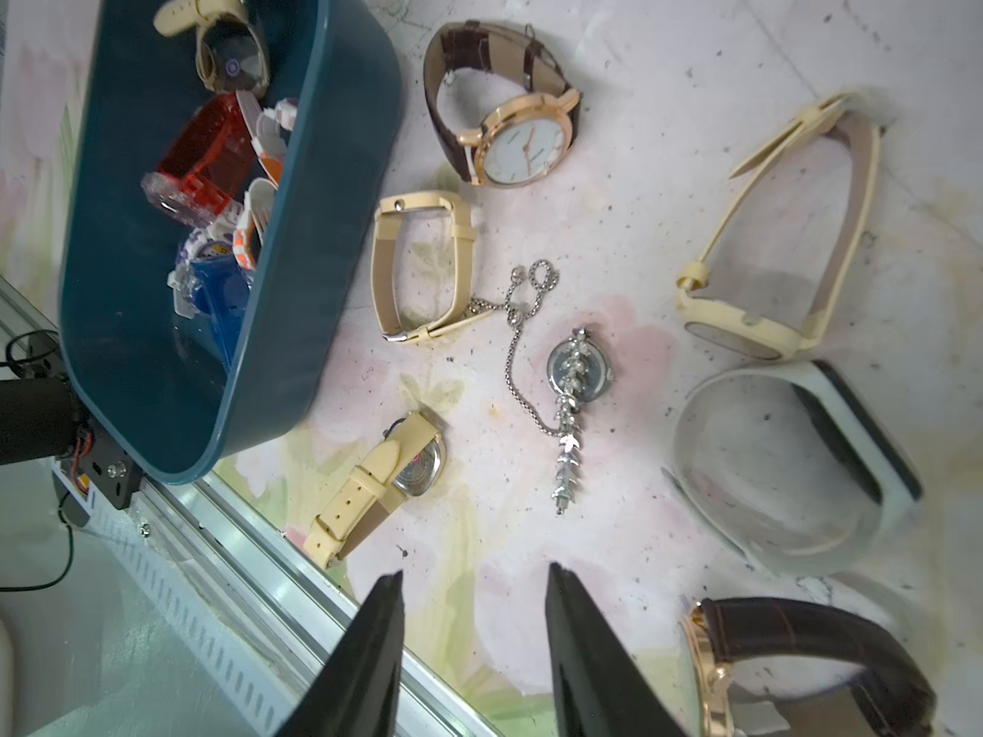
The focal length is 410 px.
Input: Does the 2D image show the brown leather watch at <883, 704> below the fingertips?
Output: Yes.
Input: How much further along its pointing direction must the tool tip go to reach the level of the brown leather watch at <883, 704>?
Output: Around 0.8 centimetres forward.
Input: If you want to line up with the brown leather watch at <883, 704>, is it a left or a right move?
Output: My answer: right.
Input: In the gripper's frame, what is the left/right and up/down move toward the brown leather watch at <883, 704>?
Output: You'd move 12.7 centimetres right and 5.8 centimetres down.
